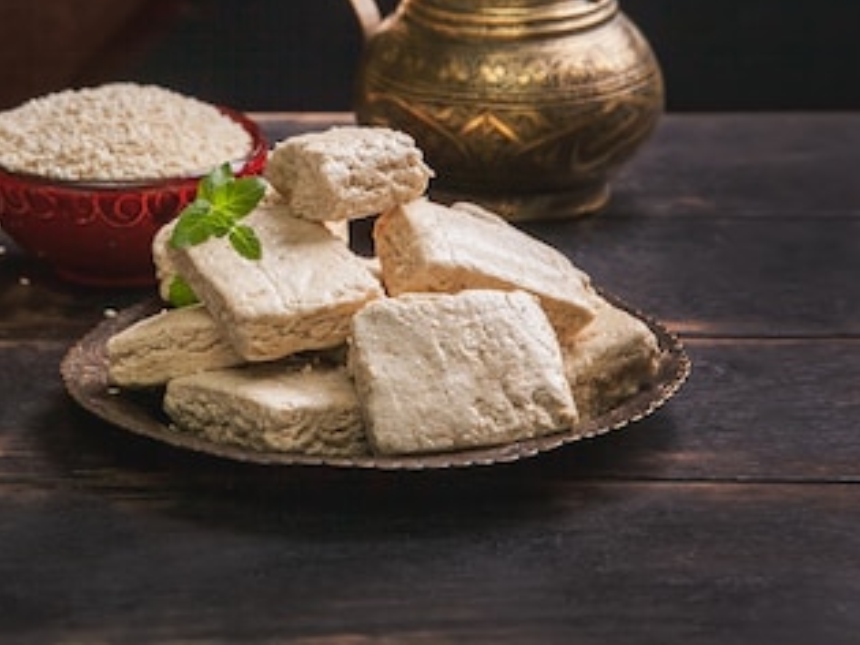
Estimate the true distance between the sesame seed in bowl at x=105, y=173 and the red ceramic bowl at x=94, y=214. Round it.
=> approx 2 centimetres
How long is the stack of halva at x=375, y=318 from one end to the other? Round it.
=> close to 17 centimetres
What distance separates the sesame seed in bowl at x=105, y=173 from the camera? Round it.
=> The sesame seed in bowl at x=105, y=173 sits about 142 centimetres away.
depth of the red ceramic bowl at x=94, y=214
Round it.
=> It's roughly 141 centimetres from the lens.
